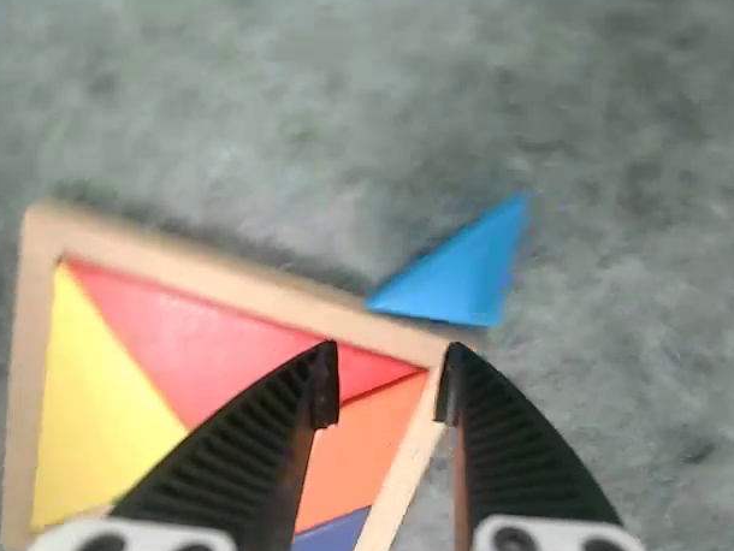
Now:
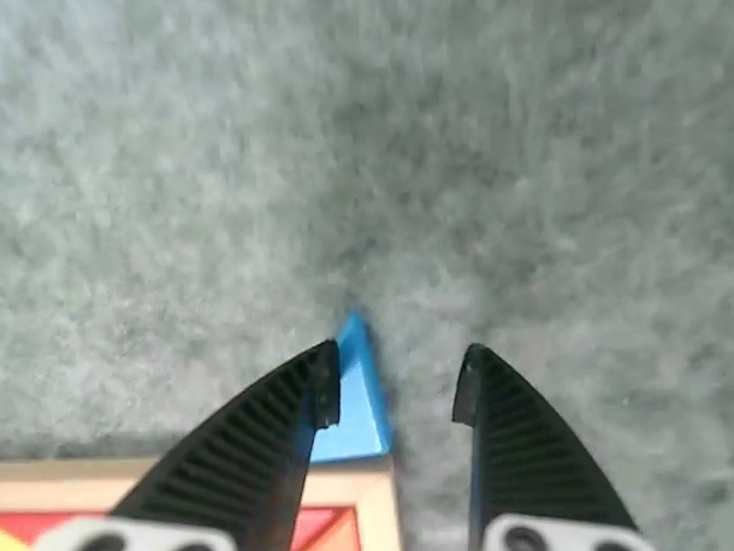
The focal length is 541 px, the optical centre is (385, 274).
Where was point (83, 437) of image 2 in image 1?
[194, 219]
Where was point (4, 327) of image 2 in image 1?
[169, 79]
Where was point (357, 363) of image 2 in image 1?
[504, 244]
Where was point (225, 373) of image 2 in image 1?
[367, 211]
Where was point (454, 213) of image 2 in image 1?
[641, 147]
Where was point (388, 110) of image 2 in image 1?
[638, 33]
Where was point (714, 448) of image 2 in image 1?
[724, 418]
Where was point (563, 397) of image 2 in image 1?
[639, 337]
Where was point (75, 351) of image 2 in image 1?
[232, 133]
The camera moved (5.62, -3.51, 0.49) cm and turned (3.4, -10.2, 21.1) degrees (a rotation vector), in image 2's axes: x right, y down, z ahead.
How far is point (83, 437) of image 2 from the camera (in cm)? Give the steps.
Match in image 1: (194, 219)
Lens distortion: small
With the camera's turn undone = (194, 219) rotated by (-3.4, 10.2, -21.1) degrees = (294, 304)
Shift in x = 294 - 83 = 211 px
Pixels from centre = 294 - 385 = -91 px
Depth = (focal length · move right - pixels from centre · move ahead) / shift = (541 · 5.62 - (-91) · 0.49) / 211 = (3040.42 - (-44.59)) / 211 = 3085.01 / 211 = 14.6 cm
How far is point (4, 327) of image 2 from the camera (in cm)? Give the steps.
Match in image 1: (169, 79)
Lens distortion: small
With the camera's turn undone = (169, 79) rotated by (-3.4, 10.2, -21.1) degrees = (230, 191)
Shift in x = 230 - 4 = 226 px
Pixels from centre = 230 - 385 = -155 px
Depth = (focal length · move right - pixels from centre · move ahead) / shift = (541 · 5.62 - (-155) · 0.49) / 226 = (3040.42 - (-75.95)) / 226 = 3116.37 / 226 = 13.8 cm
